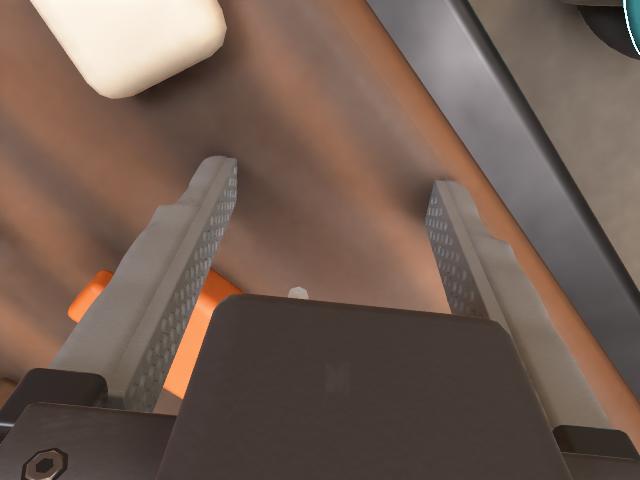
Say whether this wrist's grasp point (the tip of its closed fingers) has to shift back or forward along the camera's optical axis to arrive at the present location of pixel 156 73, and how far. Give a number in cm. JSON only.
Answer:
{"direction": "back", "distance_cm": 3.3}

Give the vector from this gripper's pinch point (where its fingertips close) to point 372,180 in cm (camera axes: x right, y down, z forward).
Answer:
(1.3, -0.3, -0.3)

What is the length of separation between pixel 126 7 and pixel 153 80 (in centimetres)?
2.0

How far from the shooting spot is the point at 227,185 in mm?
150

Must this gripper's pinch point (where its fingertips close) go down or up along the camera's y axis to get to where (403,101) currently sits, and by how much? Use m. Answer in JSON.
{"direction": "up", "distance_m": 0.027}

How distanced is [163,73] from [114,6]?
2.0 centimetres

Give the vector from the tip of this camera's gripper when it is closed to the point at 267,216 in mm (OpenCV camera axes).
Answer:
(-23, 9, 6)

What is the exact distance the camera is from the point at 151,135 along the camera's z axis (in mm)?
160

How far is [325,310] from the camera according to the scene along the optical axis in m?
0.05

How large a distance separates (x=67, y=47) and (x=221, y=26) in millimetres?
42

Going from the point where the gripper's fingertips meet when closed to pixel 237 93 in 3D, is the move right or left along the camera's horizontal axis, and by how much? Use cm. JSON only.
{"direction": "left", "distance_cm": 3.0}

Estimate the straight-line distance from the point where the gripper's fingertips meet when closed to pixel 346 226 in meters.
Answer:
0.01

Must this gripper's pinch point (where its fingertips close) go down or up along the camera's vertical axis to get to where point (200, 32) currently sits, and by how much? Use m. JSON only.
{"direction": "up", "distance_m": 0.037}

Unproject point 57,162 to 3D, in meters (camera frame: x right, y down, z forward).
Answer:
(-0.090, -0.026, 0.166)

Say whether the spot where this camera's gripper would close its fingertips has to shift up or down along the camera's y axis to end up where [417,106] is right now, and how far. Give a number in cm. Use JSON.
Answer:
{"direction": "up", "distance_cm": 2.6}

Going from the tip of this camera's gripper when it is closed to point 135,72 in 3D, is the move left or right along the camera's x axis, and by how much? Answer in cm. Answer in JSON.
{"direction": "left", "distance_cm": 5.5}

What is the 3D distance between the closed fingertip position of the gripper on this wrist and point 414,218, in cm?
3.0

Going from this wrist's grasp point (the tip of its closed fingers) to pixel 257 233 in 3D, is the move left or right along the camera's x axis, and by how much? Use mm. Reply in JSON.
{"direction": "left", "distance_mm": 27}

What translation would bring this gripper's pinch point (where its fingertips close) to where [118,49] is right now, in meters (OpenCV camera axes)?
(-0.058, -0.034, -0.039)

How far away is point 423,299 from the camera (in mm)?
190
